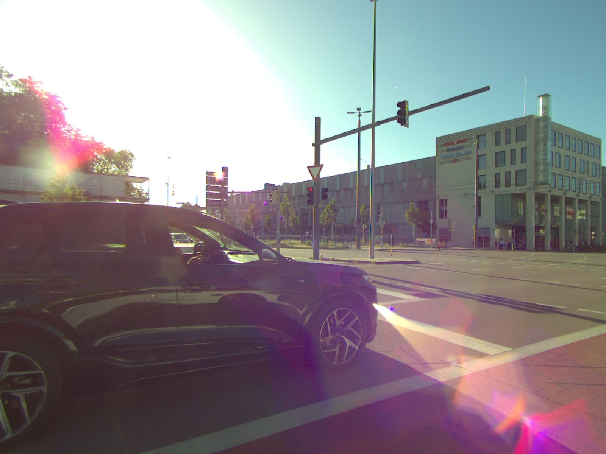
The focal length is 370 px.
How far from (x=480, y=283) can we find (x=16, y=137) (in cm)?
5789

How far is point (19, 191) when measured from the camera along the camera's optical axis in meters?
40.0

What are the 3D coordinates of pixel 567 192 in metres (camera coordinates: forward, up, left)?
(67.78, 6.05, -47.53)

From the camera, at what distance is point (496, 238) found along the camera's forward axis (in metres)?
61.9

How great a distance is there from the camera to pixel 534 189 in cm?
6215

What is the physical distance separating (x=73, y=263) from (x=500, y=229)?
73.5 meters

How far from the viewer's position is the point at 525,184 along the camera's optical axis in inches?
2386

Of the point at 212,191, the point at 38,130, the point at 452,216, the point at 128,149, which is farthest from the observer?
the point at 452,216

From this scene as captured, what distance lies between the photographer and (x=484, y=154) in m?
66.5

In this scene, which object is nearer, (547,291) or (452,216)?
(547,291)

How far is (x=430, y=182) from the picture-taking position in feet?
248

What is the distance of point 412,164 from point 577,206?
34486mm

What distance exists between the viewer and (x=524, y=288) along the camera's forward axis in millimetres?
10017

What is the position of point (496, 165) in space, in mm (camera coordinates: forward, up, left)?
(64759, 10231, -33271)

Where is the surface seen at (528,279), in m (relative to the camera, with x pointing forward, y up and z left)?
(11.78, -1.58, -7.08)

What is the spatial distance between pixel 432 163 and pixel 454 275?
67776 mm

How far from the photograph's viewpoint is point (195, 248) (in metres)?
4.62

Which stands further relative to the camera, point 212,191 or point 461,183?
point 461,183

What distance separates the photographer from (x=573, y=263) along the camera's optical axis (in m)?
18.5

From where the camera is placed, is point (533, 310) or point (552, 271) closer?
point (533, 310)

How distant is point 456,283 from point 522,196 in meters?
65.2

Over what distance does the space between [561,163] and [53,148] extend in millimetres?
82225

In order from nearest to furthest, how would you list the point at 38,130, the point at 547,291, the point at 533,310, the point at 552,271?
the point at 533,310 < the point at 547,291 < the point at 552,271 < the point at 38,130
